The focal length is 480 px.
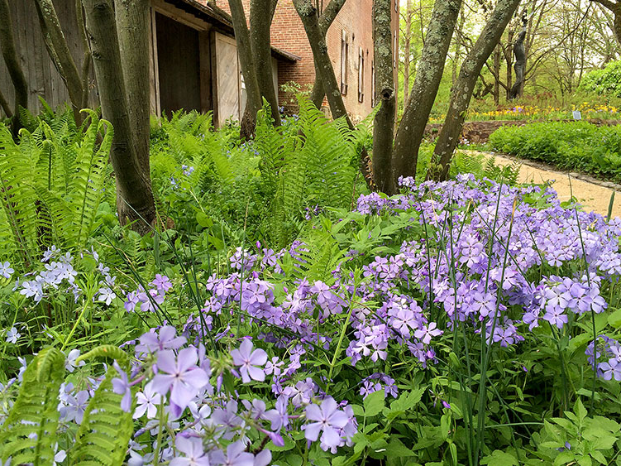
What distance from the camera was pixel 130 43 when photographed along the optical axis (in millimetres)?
2548

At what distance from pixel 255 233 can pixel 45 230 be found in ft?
3.03

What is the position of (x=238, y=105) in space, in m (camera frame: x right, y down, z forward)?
(-1.83, -3.24, 12.31)

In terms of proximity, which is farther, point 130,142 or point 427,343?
point 130,142

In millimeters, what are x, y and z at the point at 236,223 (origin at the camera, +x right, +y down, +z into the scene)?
(-370, -46, 2434)

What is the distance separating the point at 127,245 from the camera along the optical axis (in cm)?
204

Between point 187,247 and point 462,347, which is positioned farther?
point 187,247

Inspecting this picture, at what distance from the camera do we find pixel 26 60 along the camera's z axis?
6.82m

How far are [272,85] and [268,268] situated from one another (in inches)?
128

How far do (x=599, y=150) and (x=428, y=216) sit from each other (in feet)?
23.1

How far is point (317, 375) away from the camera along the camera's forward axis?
1.07 metres

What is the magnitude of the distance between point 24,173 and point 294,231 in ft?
3.67

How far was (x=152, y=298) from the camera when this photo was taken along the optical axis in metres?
1.10

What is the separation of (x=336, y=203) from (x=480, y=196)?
73 centimetres

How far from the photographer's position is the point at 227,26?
10859 millimetres

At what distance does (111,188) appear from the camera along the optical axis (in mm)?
2860

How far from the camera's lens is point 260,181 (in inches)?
107

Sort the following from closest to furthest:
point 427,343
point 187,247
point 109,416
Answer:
1. point 109,416
2. point 427,343
3. point 187,247

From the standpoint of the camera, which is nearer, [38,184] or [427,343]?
[427,343]

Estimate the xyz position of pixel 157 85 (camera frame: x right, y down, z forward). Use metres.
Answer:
(-2.75, -2.65, 8.74)

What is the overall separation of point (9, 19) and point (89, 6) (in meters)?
2.87

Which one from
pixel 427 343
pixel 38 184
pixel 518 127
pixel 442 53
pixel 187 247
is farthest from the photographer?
pixel 518 127

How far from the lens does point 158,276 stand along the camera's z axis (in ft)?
3.86
